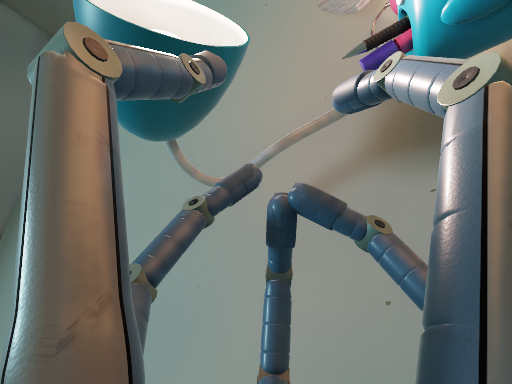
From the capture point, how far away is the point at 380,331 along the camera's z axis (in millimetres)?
264

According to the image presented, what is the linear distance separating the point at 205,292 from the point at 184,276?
58mm

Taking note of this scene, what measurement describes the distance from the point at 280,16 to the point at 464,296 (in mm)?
658

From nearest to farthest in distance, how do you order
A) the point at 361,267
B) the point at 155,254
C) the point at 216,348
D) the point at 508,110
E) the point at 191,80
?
1. the point at 508,110
2. the point at 191,80
3. the point at 155,254
4. the point at 361,267
5. the point at 216,348

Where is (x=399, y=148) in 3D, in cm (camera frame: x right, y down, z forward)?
(14.6, -4.4, 32.3)

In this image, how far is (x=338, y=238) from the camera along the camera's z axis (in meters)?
0.325

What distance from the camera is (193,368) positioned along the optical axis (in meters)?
0.379

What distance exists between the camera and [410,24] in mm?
232

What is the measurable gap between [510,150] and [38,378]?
72 mm

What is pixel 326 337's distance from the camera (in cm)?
29.1

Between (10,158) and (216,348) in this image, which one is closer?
(216,348)

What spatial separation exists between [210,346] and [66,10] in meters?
2.403

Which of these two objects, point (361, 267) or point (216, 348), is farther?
point (216, 348)

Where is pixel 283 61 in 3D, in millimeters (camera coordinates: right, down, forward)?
(46, -218, 530)

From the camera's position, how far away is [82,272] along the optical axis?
0.139 ft

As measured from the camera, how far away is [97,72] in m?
0.066

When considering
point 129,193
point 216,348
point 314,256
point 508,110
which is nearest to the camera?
point 508,110

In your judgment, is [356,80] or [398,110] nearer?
[356,80]

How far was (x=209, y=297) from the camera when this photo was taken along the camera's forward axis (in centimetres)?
41.1

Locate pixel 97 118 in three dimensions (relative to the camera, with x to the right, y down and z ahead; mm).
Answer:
(-29, -13, 58)

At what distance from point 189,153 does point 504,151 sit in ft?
1.923

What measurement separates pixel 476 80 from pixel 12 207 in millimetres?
1887

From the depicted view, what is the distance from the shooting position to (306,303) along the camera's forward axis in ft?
1.044
